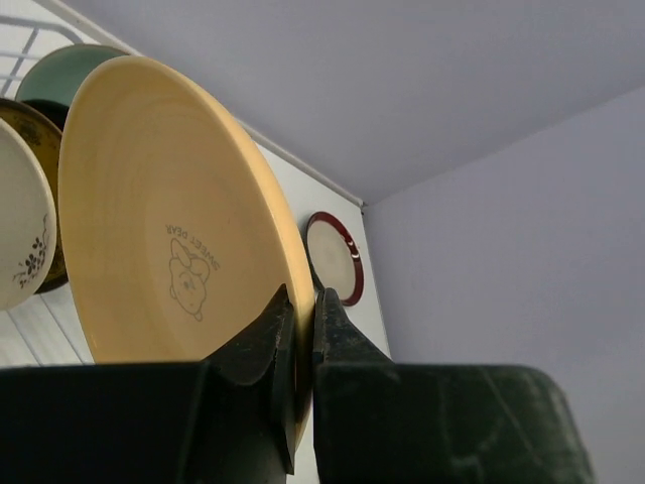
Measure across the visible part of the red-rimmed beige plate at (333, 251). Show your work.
True span: about 20.1 cm
Opposite edges: (322, 212), (346, 305)
Span in the image = sqrt((346 - 322)^2 + (305 - 212)^2) = 96 px
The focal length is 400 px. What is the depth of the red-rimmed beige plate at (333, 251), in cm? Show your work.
Distance from the camera = focal length * true span / span in the image = 400 * 20.1 / 96 = 83.8 cm
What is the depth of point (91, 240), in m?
0.224
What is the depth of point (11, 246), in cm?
27.3
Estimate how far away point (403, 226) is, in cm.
103.4
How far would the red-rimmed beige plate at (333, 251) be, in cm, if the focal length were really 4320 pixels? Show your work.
Distance from the camera = focal length * true span / span in the image = 4320 * 20.1 / 96 = 904.5 cm
